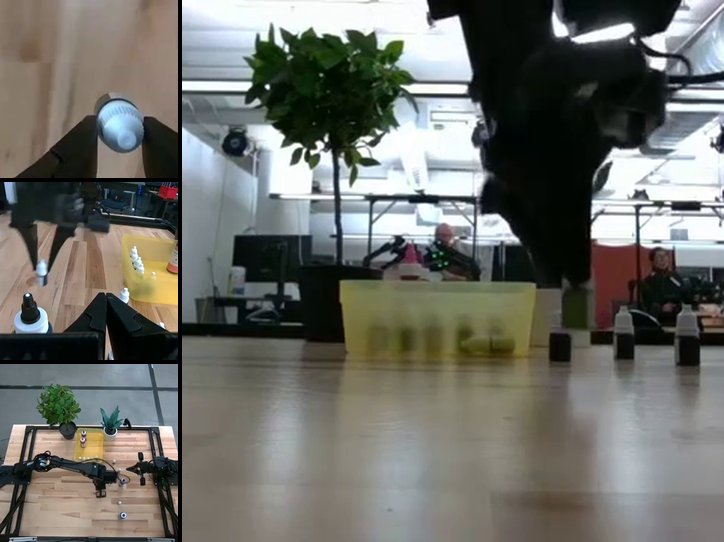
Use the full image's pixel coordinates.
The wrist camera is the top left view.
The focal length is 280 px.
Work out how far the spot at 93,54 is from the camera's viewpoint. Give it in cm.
Approximately 16.1 cm.
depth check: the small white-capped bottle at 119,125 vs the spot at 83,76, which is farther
The spot at 83,76 is the more distant one.
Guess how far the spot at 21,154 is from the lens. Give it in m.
About 0.167 m.
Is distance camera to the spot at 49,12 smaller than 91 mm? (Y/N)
N
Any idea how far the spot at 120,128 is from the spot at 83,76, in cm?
The distance is about 7.2 cm.
